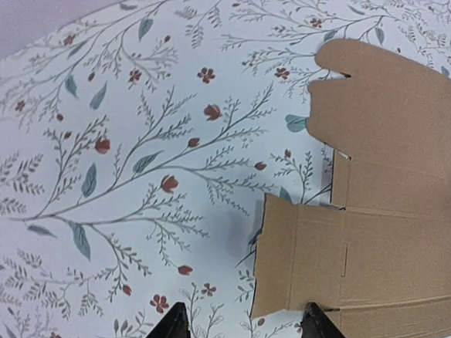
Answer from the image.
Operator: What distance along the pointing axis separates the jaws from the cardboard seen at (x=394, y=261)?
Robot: Approx. 11.2 centimeters.
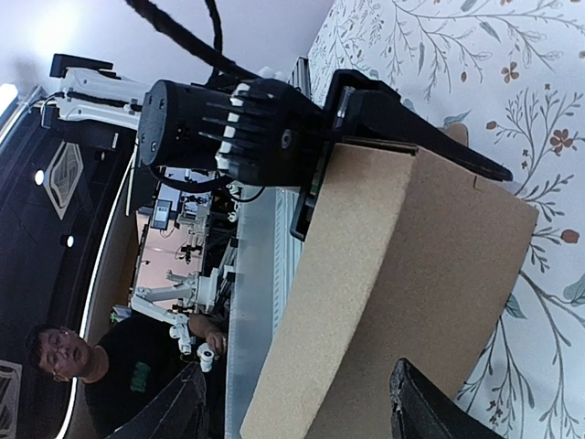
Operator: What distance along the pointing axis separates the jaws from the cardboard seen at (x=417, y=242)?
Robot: Approx. 2.4 centimeters.
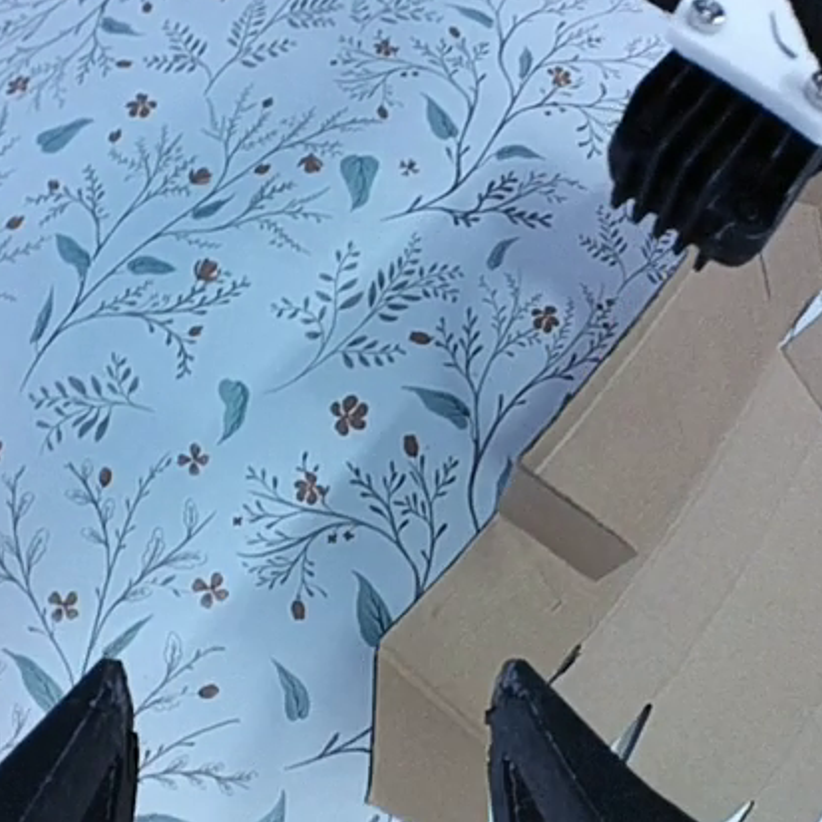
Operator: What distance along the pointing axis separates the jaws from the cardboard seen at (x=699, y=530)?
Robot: Approx. 14.9 centimeters.
